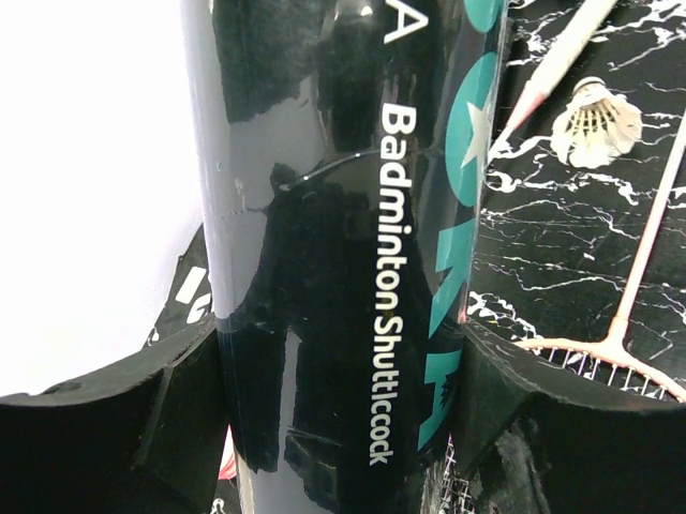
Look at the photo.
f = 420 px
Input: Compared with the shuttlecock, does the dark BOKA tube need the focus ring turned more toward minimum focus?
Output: yes
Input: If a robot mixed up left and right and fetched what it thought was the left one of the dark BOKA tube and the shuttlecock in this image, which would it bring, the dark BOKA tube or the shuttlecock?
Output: the shuttlecock
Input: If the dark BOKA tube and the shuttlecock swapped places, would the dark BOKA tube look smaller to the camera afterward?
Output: yes
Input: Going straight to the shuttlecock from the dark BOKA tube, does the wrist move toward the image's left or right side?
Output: right
